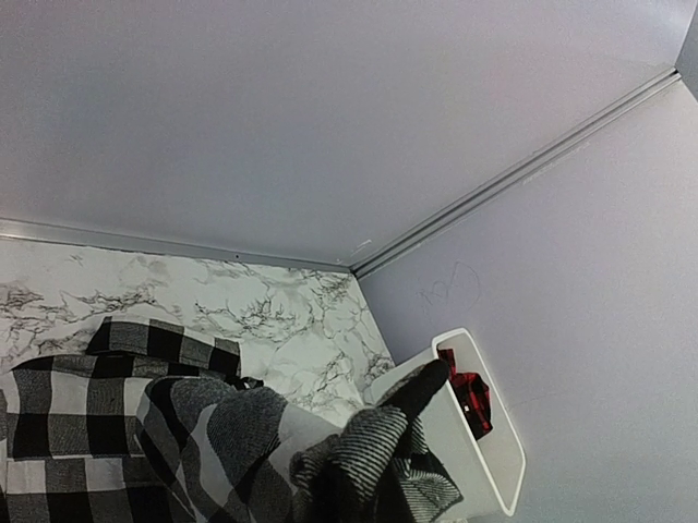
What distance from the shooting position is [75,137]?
256mm

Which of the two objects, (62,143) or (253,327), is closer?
(62,143)

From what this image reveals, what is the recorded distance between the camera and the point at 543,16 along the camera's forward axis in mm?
345

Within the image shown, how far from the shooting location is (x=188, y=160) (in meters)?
0.362

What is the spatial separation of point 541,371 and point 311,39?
0.740 m

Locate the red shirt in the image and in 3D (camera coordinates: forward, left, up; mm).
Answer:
[469, 398], at (743, -247, -282)

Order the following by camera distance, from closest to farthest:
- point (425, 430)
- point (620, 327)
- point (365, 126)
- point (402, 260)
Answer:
point (365, 126), point (425, 430), point (620, 327), point (402, 260)

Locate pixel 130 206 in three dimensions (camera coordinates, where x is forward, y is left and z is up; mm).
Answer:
(375, 267, 74)

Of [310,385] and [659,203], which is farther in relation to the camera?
[659,203]

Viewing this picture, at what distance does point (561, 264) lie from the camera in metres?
0.700

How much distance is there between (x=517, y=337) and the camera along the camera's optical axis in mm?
737

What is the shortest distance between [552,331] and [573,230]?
0.725 feet

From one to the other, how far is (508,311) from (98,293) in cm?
74.6

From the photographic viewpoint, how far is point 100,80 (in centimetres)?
22.4

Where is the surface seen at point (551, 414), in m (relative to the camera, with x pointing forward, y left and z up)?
(0.680, -0.424, -0.317)

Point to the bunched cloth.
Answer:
(274,447)

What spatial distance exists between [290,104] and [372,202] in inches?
12.12

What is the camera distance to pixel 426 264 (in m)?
0.857

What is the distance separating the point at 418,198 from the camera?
27.87 inches
